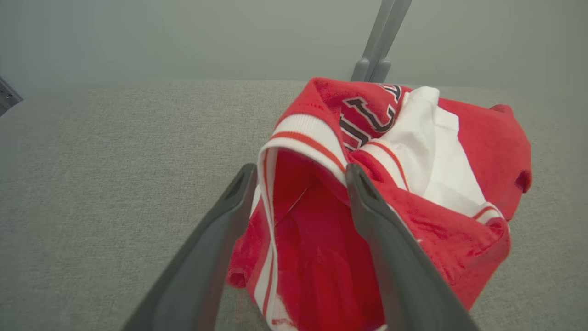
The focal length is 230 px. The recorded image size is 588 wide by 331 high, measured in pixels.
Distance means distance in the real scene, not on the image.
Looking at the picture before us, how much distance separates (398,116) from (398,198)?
7.2cm

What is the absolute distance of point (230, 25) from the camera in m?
0.523

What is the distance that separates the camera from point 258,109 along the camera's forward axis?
0.935 feet

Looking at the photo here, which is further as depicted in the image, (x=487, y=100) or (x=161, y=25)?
(x=161, y=25)

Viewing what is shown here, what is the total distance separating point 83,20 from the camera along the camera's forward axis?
46.5cm

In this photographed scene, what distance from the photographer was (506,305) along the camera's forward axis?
178 millimetres

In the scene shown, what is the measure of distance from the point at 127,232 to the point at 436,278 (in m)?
0.215

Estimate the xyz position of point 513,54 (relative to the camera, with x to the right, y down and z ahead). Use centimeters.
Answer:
(69.5, -33.3, 67.9)

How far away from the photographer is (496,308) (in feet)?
0.578

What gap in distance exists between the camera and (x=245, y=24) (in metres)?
0.525

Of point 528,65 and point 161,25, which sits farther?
point 528,65

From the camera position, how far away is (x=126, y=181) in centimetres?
20.7

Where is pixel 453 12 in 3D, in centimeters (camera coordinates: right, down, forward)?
(41.1, -37.9, 56.1)

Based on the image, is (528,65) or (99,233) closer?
(99,233)

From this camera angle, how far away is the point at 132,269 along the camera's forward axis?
166mm

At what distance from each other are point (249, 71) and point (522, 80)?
96.2cm

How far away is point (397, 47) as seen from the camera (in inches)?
24.77

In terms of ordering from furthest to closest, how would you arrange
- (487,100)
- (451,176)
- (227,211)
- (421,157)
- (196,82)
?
(487,100), (196,82), (451,176), (421,157), (227,211)

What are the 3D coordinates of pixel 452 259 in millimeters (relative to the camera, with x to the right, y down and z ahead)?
(86, 55, 119)

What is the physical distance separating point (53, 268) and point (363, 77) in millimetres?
734

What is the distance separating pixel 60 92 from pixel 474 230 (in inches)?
18.15

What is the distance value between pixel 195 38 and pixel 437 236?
2.030 ft

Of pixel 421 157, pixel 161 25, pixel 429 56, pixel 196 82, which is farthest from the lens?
pixel 429 56
